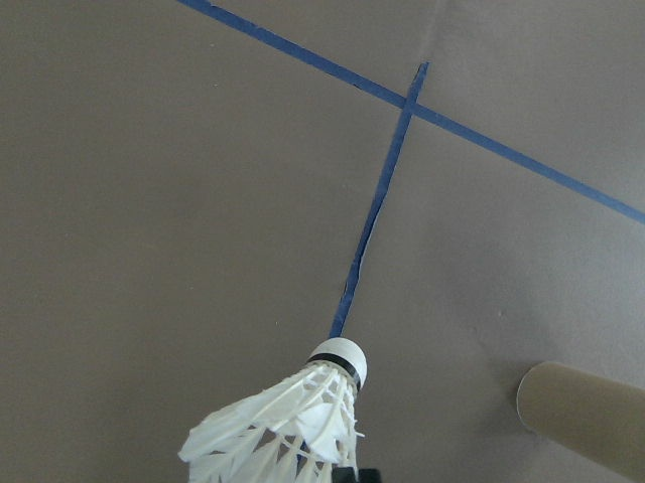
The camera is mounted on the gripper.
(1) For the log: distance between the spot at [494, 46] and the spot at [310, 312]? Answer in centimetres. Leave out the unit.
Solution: 27.4
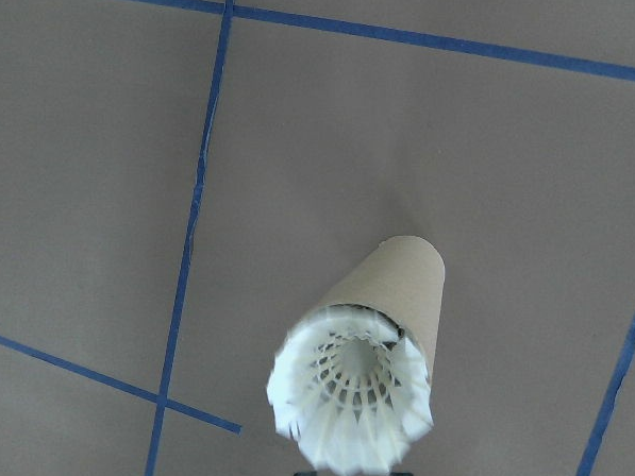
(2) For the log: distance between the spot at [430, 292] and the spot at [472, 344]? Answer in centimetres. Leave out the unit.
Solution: 14.5
